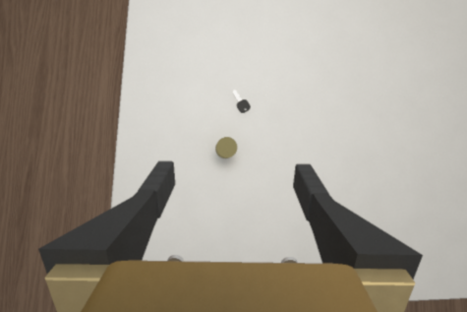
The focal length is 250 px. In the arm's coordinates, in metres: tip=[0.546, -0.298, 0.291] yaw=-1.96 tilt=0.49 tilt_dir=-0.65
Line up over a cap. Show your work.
Cap: pixel (226, 148)
Where the gripper would land: (214, 171)
Gap right in the image ≈ 0.017 m
Gap up in the image ≈ 0.036 m
Image right, in the arm's axes = (cos(yaw), sin(yaw)) = (cos(-1.96), sin(-1.96)) = (-0.379, -0.925)
Image up, in the arm's axes = (-sin(yaw), cos(yaw)) = (0.925, -0.379)
Move = gap right × image right + gap up × image up = 0.017 × (-0.379, -0.925) + 0.036 × (0.925, -0.379) = (0.027, -0.029) m
Goal = tip + move = (0.546, -0.298) + (0.027, -0.029) = (0.573, -0.327) m
Length of the move = √(0.027² + (-0.029)²) = 0.040 m
Lined up before moving (within 0.02 m)? 0.040 ≥ 0.02, so no
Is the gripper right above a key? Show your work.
Key: pixel (241, 103)
Where the gripper would land: (214, 171)
Gap right in the image ≈ 0.042 m
Gap up in the image ≈ 0.113 m
Image right, in the arm's axes = (cos(yaw), sin(yaw)) = (cos(-1.96), sin(-1.96)) = (-0.379, -0.925)
Image up, in the arm's axes = (-sin(yaw), cos(yaw)) = (0.925, -0.379)
Move = gap right × image right + gap up × image up = 0.042 × (-0.379, -0.925) + 0.113 × (0.925, -0.379) = (0.089, -0.082) m
Goal = tip + move = (0.546, -0.298) + (0.089, -0.082) = (0.635, -0.380) m
Length of the move = √(0.089² + (-0.082)²) = 0.121 m
Lined up (within 0.02 m)? 0.121 ≥ 0.02, so no
